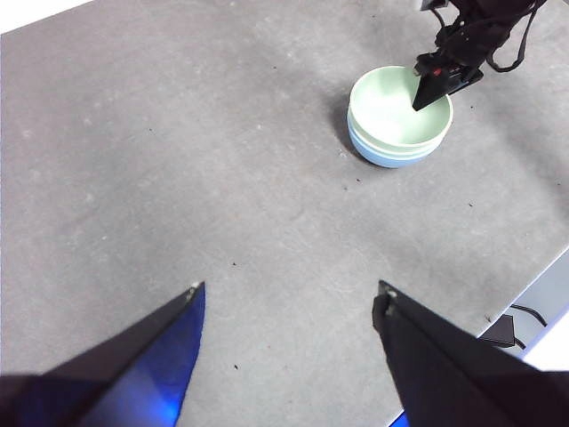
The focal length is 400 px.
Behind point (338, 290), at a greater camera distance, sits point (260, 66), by 15 centimeters.
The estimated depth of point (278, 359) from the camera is 47 centimeters.
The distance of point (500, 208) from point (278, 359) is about 38 centimeters.
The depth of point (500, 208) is 59 centimeters.
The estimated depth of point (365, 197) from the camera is 57 centimeters.
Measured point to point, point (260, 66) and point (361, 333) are 44 centimeters apart.
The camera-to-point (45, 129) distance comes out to 57 centimeters.
